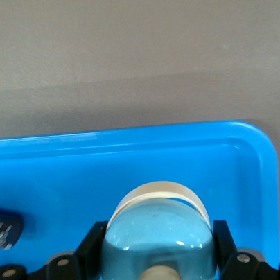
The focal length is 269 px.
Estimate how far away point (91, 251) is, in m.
0.124
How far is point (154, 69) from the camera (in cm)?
24.1
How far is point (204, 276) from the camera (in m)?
0.123
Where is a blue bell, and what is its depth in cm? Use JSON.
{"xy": [159, 243], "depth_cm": 11.8}
